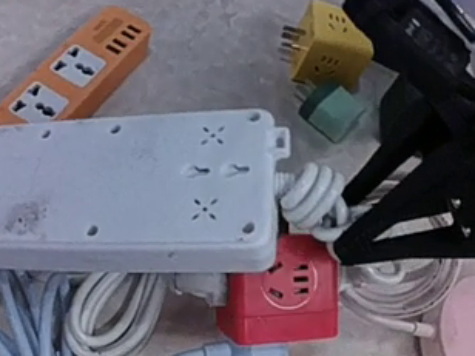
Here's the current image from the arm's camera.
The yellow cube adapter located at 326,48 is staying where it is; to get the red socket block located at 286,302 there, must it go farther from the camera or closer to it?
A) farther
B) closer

A

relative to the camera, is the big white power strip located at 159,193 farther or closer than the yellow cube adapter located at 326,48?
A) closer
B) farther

A

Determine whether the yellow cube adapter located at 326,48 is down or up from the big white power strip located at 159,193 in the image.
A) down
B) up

B

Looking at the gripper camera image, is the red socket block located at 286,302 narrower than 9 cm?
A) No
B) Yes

B

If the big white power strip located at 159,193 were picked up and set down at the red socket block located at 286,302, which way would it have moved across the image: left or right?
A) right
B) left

A

